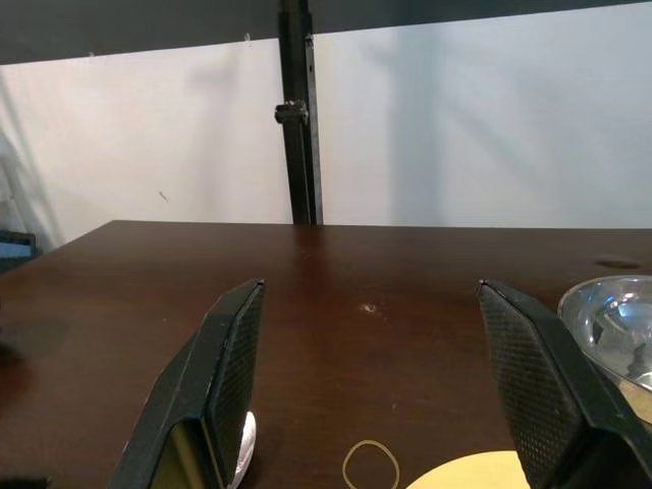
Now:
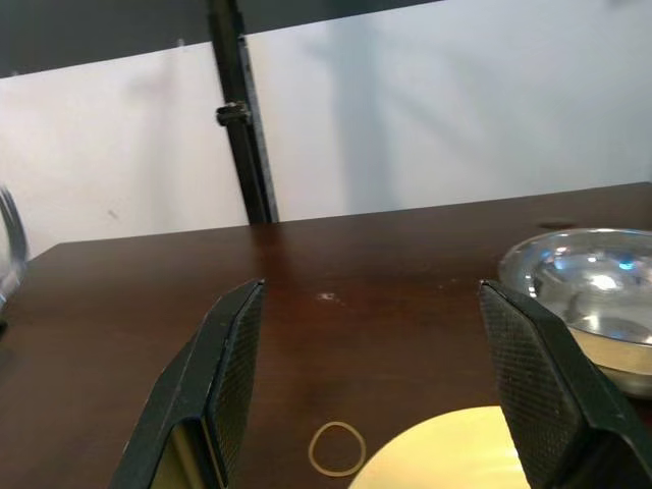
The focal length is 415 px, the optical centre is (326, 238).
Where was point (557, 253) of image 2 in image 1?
[623, 299]
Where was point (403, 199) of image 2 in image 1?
[451, 215]
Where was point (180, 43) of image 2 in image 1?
[247, 37]
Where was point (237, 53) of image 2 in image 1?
[303, 53]
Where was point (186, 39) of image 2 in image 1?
[253, 34]
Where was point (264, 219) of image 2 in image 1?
[309, 220]
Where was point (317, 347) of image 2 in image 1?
[355, 360]
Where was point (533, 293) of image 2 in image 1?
[591, 338]
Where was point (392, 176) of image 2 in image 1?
[442, 191]
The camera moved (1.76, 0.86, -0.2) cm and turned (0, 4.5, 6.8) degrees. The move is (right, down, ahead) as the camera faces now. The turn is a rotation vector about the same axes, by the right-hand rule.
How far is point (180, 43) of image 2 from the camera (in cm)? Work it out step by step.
In image 1: (247, 37)
Lens distortion: small
With the camera's turn undone = (247, 37) rotated by (0, -4.5, -6.8) degrees = (189, 46)
Shift in x = 189 - 180 = 9 px, too small to triangulate
Depth by eye ~ 75.0 cm
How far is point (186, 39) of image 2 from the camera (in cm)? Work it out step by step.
In image 1: (253, 34)
Lens distortion: small
With the camera's turn undone = (253, 34) rotated by (0, -4.5, -6.8) degrees = (195, 42)
Shift in x = 195 - 186 = 9 px, too small to triangulate
Depth by eye ~ 74.6 cm
